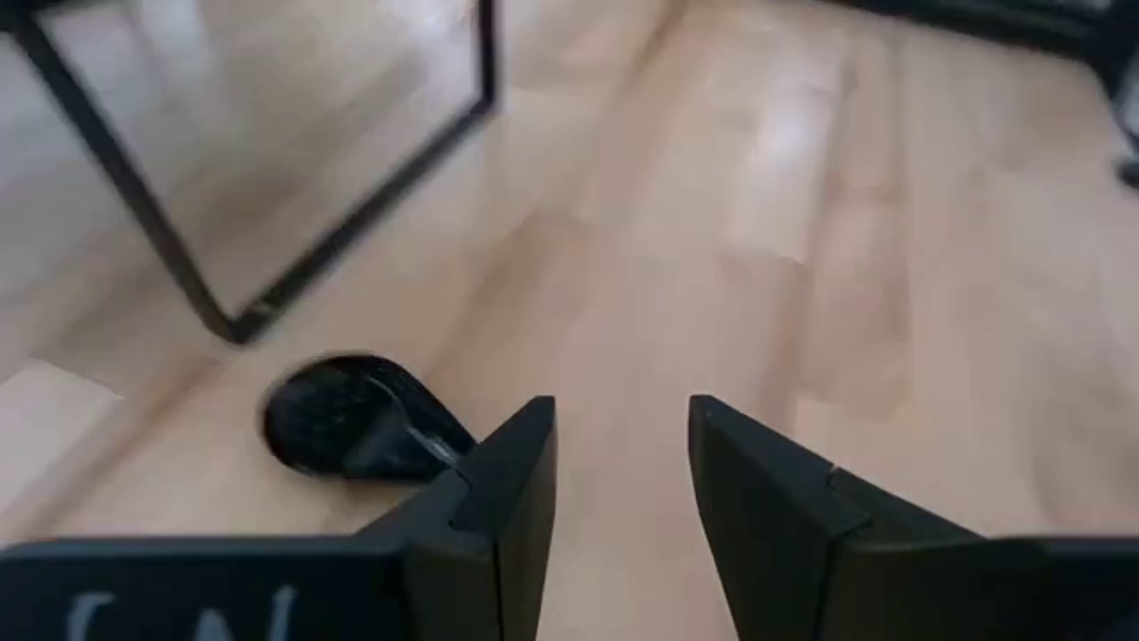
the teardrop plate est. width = 6.8 cm.
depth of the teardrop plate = 20.0 cm.
